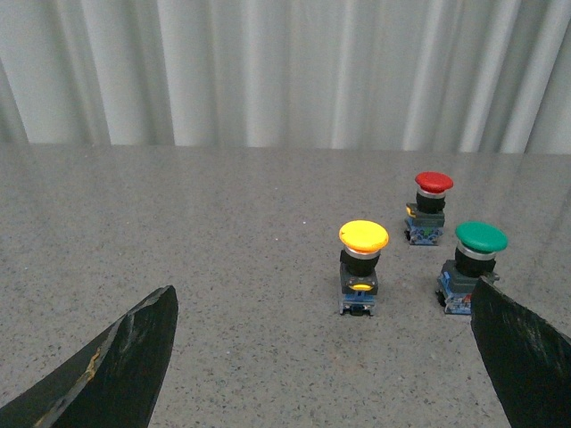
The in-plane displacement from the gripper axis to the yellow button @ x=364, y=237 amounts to 51 mm right and 82 mm down.
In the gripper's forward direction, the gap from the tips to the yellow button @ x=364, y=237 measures 151 mm.
